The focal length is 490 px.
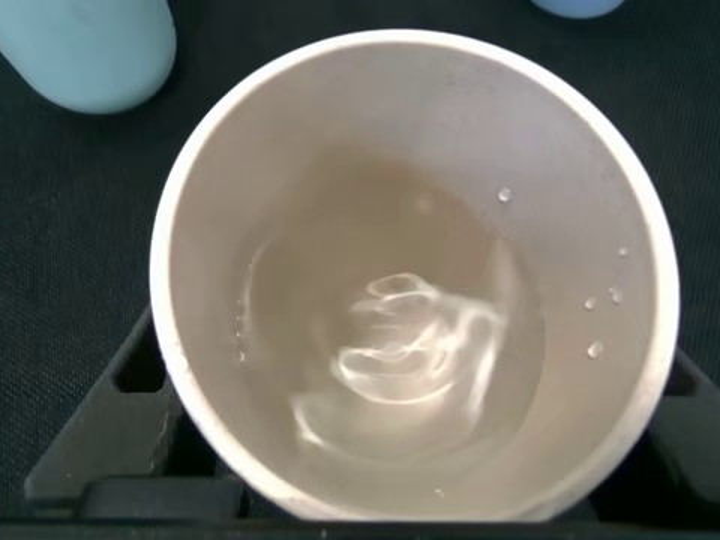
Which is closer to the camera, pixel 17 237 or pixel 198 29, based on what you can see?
pixel 17 237

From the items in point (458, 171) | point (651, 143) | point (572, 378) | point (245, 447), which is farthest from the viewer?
point (651, 143)

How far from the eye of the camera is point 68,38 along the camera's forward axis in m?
0.18

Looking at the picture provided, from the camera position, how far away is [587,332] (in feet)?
0.29

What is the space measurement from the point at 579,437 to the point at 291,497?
43mm

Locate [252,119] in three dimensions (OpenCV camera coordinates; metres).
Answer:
(-0.019, -0.027, 0.086)

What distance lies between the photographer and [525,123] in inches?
3.55

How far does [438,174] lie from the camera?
11.2 cm

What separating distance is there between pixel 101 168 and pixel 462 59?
0.637ft

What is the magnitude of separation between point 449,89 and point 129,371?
78 millimetres

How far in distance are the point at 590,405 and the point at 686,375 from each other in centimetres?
2.0

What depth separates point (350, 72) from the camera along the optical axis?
0.293 ft

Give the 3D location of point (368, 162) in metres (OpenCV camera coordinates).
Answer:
(0.002, -0.025, 0.111)

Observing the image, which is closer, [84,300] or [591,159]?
[591,159]

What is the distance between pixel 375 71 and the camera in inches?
3.54

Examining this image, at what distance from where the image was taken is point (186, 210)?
7.8 cm

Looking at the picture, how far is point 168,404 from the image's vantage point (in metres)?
0.08
